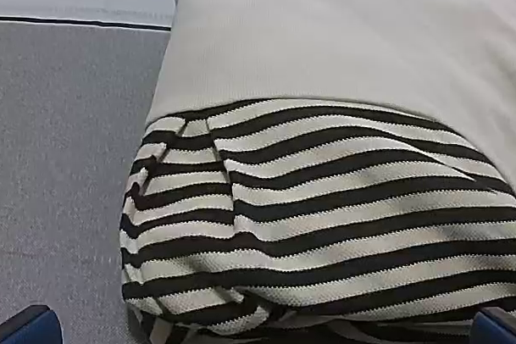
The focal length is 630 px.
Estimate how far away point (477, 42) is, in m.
0.364
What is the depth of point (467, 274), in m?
0.282
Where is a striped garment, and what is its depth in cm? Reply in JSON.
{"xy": [270, 214], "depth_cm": 26.9}
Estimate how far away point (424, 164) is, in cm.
28.5
